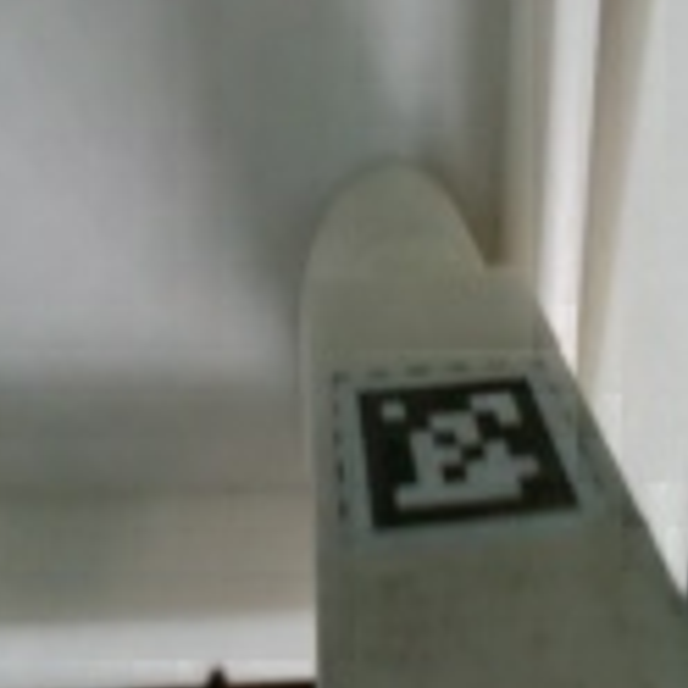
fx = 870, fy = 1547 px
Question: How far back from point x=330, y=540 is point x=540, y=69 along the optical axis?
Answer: 5.7 cm

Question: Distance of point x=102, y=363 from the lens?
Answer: 16.0 cm

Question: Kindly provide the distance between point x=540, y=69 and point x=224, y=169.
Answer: 5.5 cm

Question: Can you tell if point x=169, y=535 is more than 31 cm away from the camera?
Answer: No

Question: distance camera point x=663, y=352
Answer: 13.7 cm

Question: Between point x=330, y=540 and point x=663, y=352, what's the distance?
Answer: 7.3 cm

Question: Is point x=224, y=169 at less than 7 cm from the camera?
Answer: No

